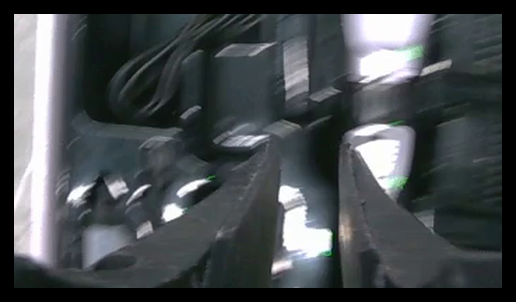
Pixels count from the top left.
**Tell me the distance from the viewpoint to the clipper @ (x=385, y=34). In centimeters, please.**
25.7

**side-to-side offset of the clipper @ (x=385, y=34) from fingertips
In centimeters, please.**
right by 3.2

